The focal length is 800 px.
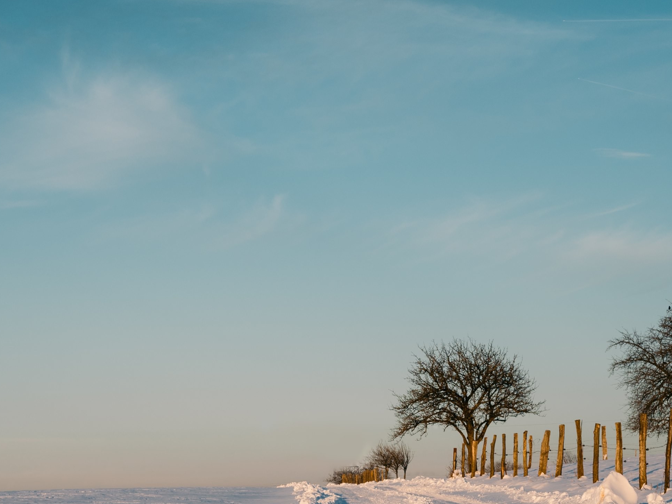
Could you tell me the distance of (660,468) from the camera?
34588 millimetres

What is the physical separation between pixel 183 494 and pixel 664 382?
28709 millimetres

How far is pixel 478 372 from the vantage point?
2310 inches

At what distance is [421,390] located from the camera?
58232mm

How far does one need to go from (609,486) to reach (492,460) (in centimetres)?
2809

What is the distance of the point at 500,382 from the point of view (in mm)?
58352

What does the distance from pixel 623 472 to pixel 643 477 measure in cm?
848

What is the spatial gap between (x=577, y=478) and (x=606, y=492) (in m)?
13.4

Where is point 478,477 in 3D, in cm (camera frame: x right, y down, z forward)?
(895, 1422, 4985)

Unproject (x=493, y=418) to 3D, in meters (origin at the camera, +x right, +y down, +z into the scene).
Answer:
(11.41, 12.08, 57.64)

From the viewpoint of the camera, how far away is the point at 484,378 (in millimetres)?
58500

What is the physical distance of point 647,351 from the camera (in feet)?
150

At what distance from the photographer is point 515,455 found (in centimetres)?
4383

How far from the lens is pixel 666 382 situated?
147 feet

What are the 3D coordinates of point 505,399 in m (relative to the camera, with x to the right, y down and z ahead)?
(12.29, 10.77, 57.96)

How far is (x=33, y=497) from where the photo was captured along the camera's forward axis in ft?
83.1

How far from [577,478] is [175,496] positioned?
17729 mm
